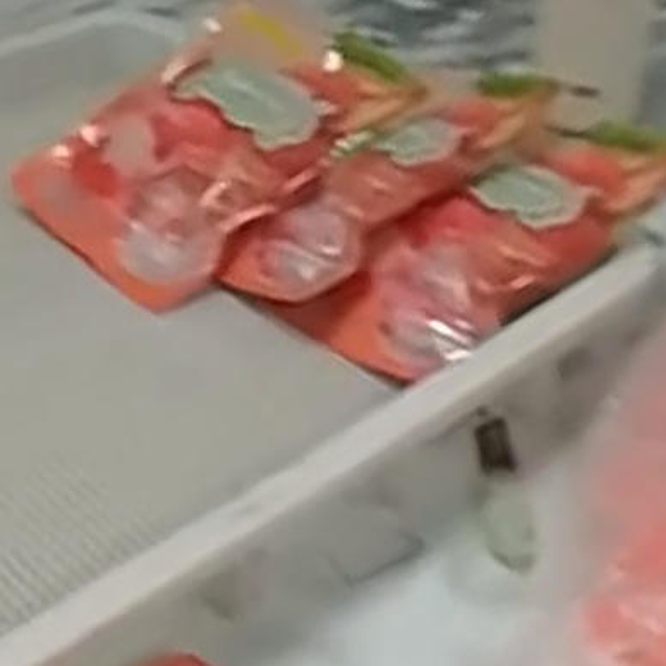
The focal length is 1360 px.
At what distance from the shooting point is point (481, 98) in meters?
0.802

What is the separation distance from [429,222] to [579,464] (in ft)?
0.574

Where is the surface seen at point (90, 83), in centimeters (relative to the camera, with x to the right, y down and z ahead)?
(-17.5, -18.0, 97.5)

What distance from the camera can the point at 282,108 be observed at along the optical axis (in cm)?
80.6

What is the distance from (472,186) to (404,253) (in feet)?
0.192

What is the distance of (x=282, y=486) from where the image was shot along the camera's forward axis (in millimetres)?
572

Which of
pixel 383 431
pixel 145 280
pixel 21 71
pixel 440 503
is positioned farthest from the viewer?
pixel 21 71

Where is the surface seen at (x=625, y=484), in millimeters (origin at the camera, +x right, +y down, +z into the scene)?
(131, 68, 622)

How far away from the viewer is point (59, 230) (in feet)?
2.605

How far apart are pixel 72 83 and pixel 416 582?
1.641 feet

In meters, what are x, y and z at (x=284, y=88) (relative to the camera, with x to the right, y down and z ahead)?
(-0.029, -0.145, 0.807)

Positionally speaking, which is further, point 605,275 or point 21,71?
point 21,71

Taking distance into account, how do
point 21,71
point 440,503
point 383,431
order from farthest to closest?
point 21,71 > point 440,503 > point 383,431

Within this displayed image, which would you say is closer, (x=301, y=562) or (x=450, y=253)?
(x=301, y=562)

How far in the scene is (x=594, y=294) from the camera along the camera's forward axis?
709 mm

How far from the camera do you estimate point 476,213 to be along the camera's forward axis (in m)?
0.756

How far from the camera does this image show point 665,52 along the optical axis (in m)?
1.124

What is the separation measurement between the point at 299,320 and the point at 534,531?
0.175m

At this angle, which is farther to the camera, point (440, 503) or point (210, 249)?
point (210, 249)

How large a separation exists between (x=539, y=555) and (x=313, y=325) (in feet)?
0.594

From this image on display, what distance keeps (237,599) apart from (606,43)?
0.562m

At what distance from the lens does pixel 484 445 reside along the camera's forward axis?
2.357ft

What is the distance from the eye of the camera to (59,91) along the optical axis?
0.972 meters
